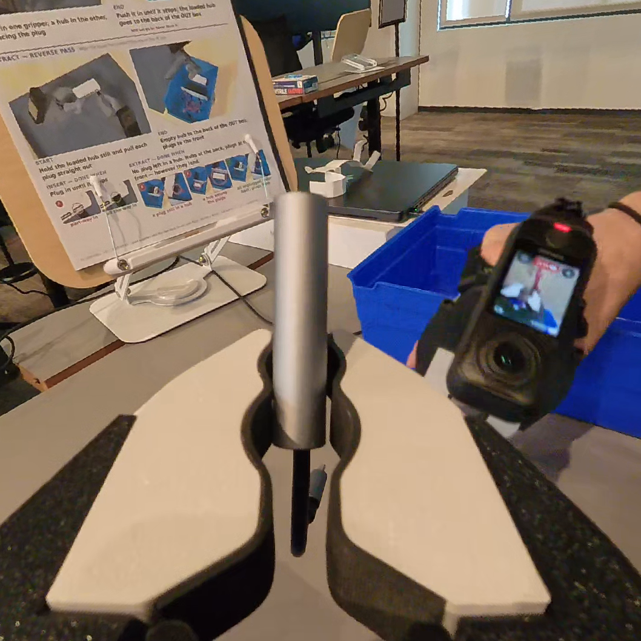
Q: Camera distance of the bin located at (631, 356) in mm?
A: about 369mm
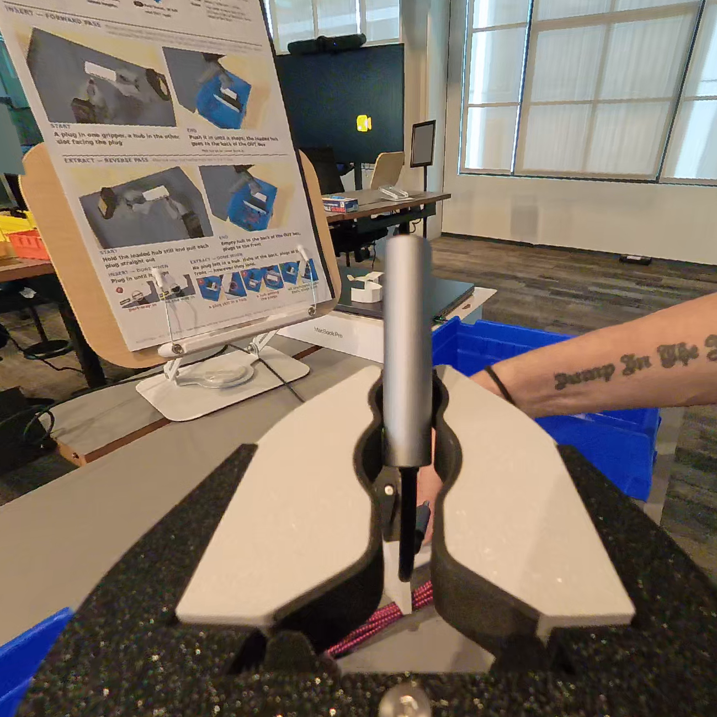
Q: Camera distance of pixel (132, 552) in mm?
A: about 73mm
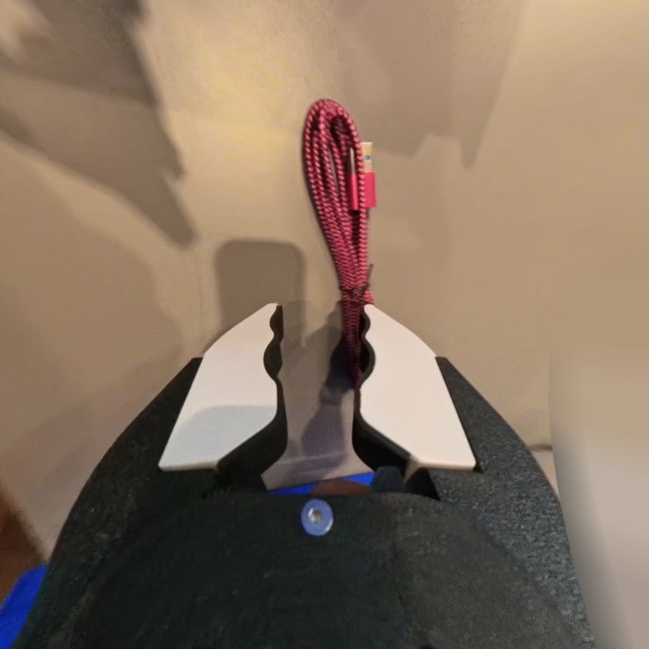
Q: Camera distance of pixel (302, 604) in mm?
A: about 40mm
